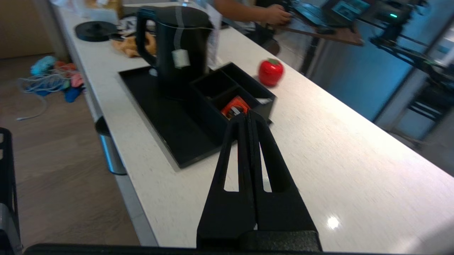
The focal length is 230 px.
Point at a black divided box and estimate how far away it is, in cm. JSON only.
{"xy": [188, 121], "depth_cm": 51.4}
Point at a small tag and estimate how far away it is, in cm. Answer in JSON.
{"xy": [180, 56], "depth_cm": 49.6}
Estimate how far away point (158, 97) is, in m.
0.574
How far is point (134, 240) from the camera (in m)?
1.053
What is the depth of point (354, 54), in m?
1.583
